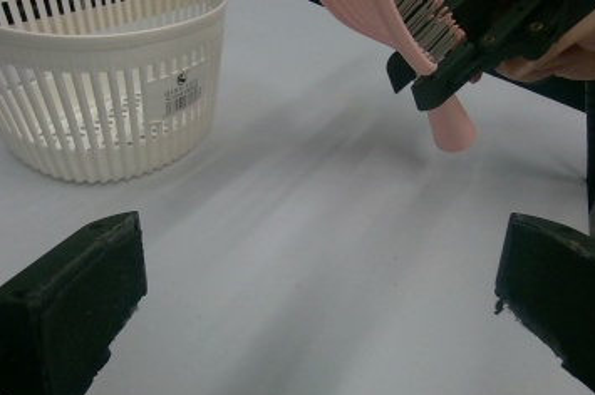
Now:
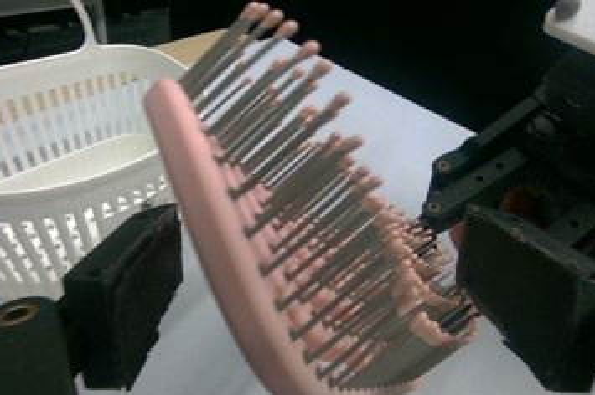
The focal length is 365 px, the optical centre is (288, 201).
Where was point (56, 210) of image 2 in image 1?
[109, 62]
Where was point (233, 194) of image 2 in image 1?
moved
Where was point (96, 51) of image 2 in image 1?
out of view
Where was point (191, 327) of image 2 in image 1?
[223, 202]
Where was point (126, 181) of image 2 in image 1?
[167, 45]
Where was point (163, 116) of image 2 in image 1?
out of view
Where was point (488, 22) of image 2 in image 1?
out of view
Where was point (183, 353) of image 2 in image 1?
[218, 221]
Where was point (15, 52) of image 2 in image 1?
out of view
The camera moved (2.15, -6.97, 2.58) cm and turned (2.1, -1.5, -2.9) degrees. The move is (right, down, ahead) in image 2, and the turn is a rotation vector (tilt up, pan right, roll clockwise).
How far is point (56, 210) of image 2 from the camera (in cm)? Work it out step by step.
Match in image 1: (109, 62)
Lens distortion: small
With the camera's turn undone = (109, 62) rotated by (-2.1, 1.5, 2.9) degrees = (130, 70)
Parallax in y = 70 − 210 = -140 px
Pixels from centre = 70 − 201 = -131 px
Depth = (focal length × move down − pixels from centre × move ahead) / parallax = (365 × (-6.97) − (-131) × 2.58) / (-140) = (-2544.05 − (-337.98)) / (-140) = -2206.07 / (-140) = 15.8 cm
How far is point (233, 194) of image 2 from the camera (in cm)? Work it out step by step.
Match in image 1: it moved, so can't triangulate
Estimated depth ≈ 4.3 cm
